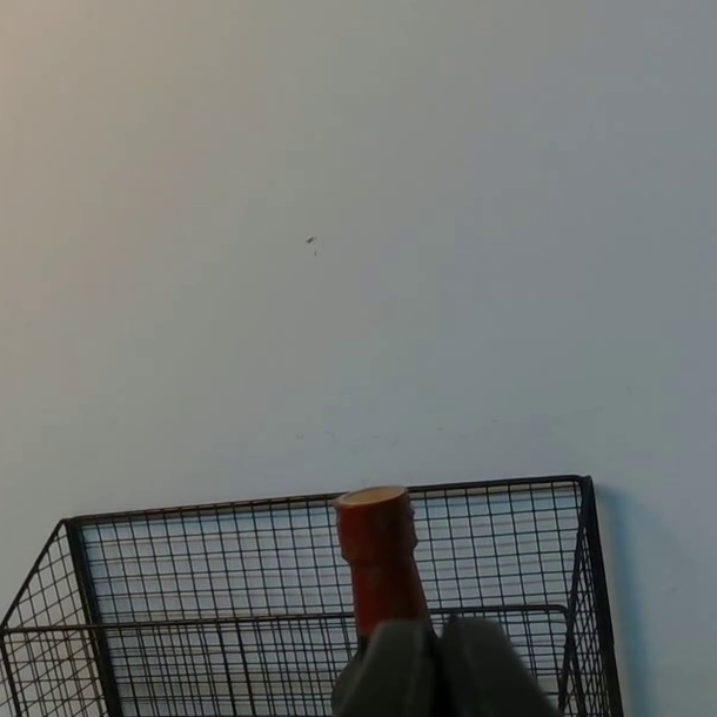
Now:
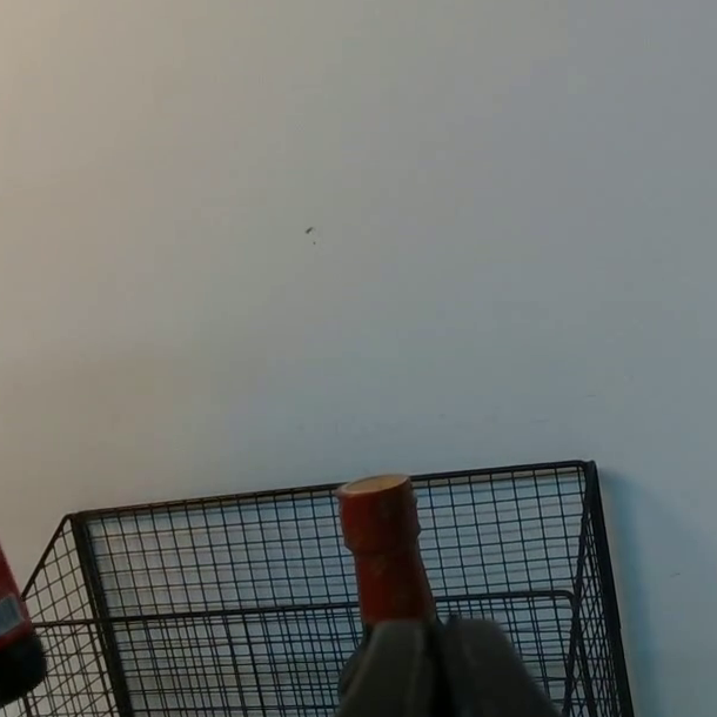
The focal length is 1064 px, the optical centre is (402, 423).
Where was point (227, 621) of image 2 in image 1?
[220, 629]
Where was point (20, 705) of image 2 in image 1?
[11, 710]
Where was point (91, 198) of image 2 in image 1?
[92, 204]
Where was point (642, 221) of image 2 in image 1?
[642, 238]
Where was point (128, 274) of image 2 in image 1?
[128, 281]
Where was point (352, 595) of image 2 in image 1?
[347, 605]
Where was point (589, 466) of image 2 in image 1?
[585, 480]
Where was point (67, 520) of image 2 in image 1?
[62, 524]
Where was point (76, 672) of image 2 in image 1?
[68, 678]
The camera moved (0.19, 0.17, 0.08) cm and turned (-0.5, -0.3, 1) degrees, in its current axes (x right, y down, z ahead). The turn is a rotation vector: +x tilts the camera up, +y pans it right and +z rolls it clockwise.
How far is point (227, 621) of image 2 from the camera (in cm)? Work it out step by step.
Same point in image 1: (220, 629)
Lens distortion: small
Corrected for the turn = (220, 629) rotated by (0.5, 0.3, -1) degrees = (230, 622)
Parallax in x = 230 − 227 = 3 px, too small to triangulate
Depth by eye ≈ 72.0 cm
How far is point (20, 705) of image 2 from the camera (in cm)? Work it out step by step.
Same point in image 1: (11, 710)
Lens distortion: small
Corrected for the turn = (11, 710) rotated by (0.5, 0.3, -1) degrees = (23, 706)
Parallax in x = 23 − 20 = 3 px, too small to triangulate
Depth by eye ≈ 78.9 cm
